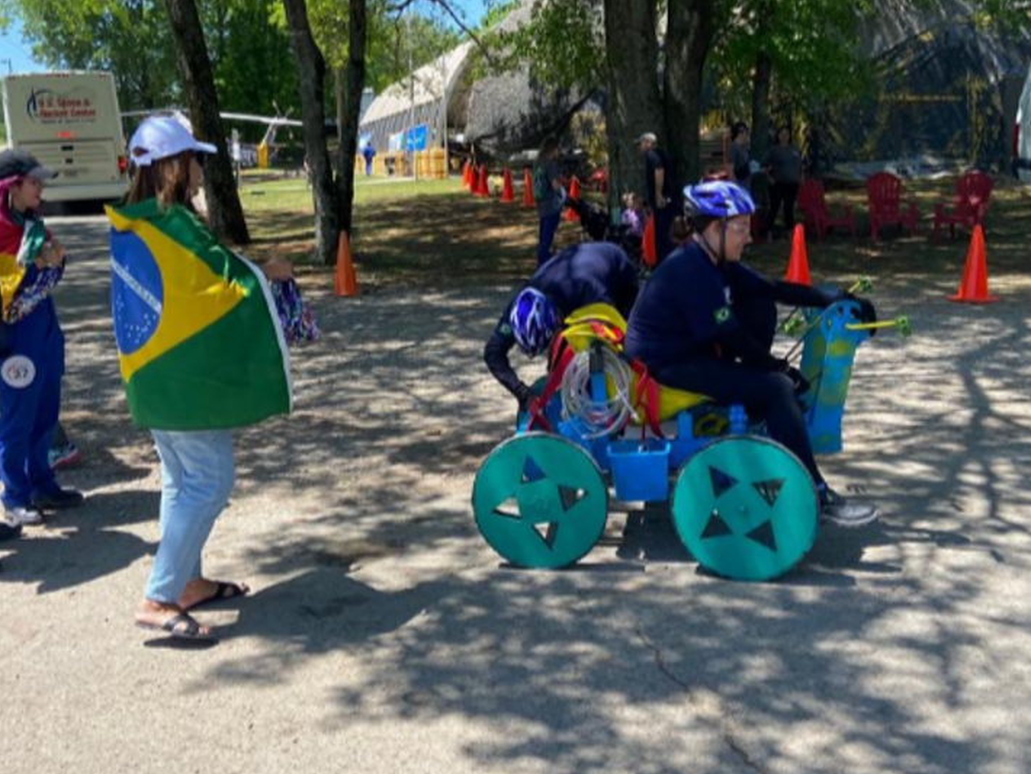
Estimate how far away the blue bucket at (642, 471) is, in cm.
537.9
